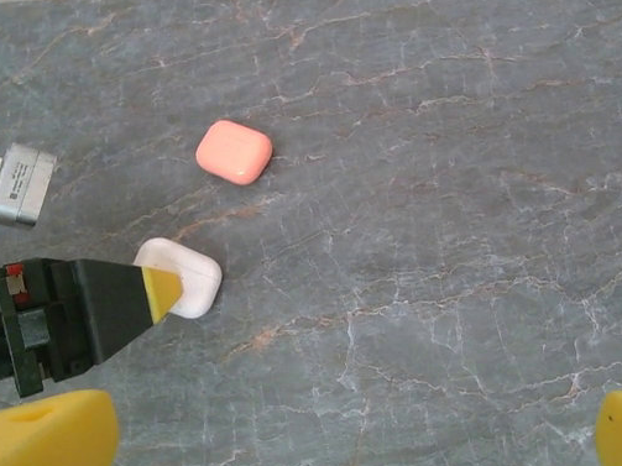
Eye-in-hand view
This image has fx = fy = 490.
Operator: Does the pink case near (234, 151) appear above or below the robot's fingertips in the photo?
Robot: above
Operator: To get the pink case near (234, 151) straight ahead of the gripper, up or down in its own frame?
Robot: down
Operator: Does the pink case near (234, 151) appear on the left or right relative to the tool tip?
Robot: left
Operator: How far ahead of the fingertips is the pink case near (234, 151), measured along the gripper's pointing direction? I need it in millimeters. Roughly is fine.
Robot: 292
